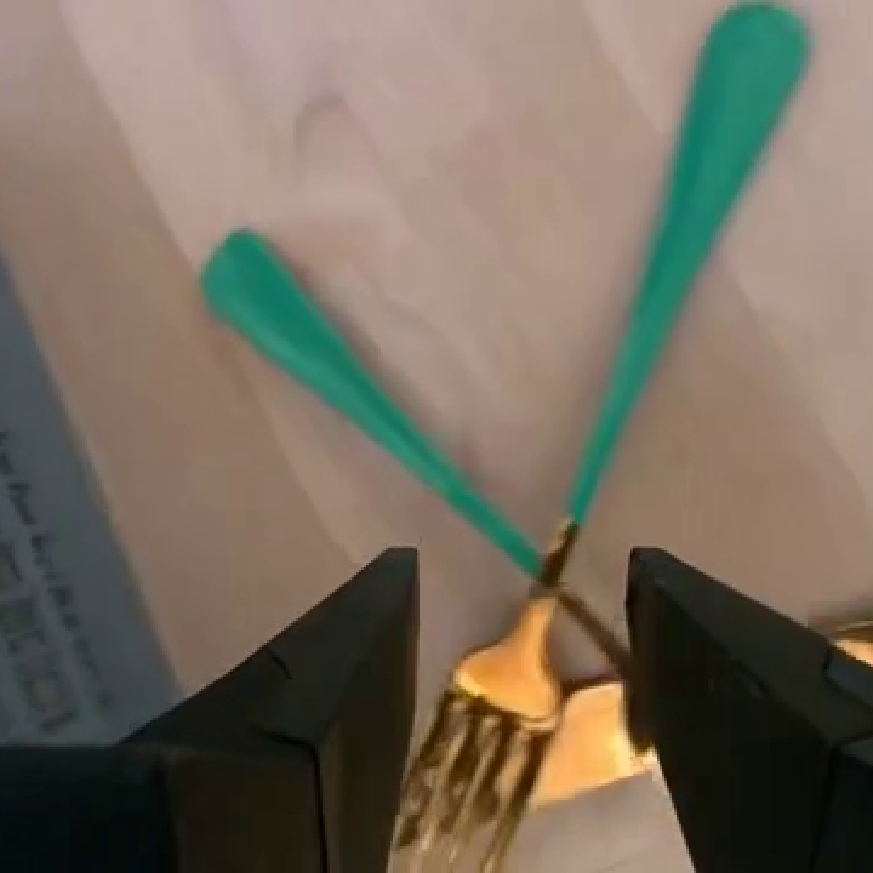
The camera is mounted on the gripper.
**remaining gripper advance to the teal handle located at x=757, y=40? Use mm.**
48

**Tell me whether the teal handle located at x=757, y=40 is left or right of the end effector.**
right

